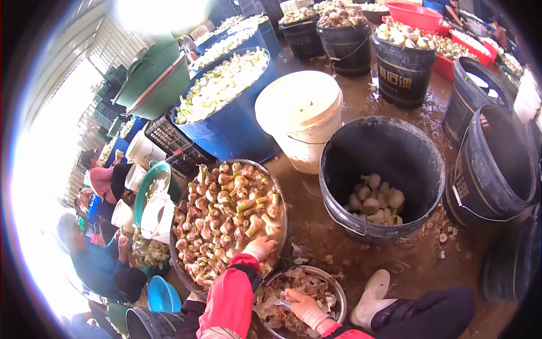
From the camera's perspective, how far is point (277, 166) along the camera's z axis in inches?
36.23

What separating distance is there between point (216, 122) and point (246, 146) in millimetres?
234

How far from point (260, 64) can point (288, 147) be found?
16.67 inches

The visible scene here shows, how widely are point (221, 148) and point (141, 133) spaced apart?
1273 mm

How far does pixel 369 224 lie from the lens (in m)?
0.302

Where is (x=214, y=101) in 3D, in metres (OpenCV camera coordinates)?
(-0.295, -0.296, 0.623)

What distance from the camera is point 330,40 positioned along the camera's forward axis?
848 millimetres

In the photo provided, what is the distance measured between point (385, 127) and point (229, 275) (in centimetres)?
56.3

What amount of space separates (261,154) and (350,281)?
2.468ft

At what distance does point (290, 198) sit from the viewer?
833mm

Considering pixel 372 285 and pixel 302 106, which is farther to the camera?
pixel 302 106

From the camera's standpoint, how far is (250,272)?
1.265 feet

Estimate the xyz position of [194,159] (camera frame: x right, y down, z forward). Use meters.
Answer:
(-0.618, -0.101, 1.049)

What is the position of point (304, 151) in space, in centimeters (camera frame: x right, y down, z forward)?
(6.6, -8.8, 66.5)

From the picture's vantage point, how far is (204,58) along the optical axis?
101.8cm

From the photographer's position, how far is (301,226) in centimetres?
73.2

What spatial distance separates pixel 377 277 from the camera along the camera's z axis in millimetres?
493

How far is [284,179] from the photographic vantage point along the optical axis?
2.944 ft

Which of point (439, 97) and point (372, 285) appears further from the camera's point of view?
point (439, 97)

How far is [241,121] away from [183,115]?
34.0 cm
